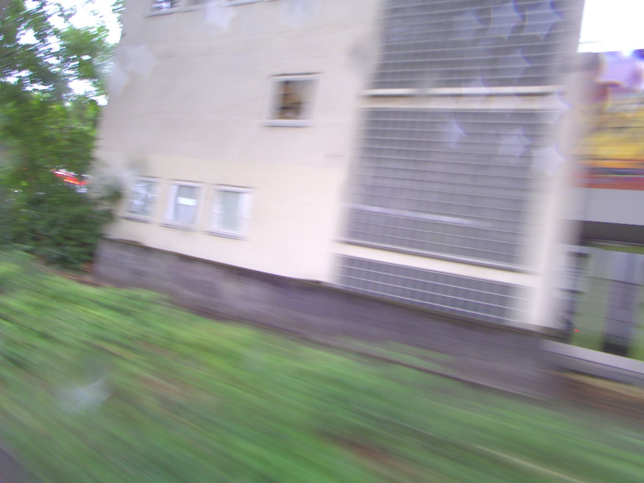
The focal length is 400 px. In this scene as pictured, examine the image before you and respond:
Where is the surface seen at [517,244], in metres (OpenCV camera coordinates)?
(3.60, 0.05, 7.34)

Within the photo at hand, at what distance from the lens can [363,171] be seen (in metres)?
8.91

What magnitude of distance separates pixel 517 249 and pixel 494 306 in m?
1.09

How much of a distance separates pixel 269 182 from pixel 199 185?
2197mm

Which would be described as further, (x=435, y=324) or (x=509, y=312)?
(x=509, y=312)

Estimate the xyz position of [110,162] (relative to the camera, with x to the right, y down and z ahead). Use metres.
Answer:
(-6.37, -2.28, 12.01)

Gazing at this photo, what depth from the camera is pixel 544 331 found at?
18.2ft

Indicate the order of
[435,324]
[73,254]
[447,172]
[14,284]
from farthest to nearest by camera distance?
1. [73,254]
2. [447,172]
3. [435,324]
4. [14,284]

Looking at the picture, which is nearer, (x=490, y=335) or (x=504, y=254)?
(x=490, y=335)

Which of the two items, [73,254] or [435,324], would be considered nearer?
[435,324]

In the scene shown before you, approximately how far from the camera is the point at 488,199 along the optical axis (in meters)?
7.65

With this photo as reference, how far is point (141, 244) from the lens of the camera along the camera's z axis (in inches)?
382

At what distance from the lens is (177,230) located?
1061 centimetres

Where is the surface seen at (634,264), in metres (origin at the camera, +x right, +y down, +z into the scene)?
(8.59, 0.60, 11.00)

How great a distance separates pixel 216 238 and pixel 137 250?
6.14ft

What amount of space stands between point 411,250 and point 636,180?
3.94 meters

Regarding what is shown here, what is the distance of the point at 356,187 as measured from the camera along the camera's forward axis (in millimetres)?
8995

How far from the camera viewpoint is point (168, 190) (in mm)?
10938

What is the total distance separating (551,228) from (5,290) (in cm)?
818

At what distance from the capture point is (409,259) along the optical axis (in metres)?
8.09

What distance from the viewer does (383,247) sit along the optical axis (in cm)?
827

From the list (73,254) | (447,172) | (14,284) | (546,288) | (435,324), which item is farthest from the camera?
(73,254)

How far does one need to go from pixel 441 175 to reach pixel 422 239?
1.29m
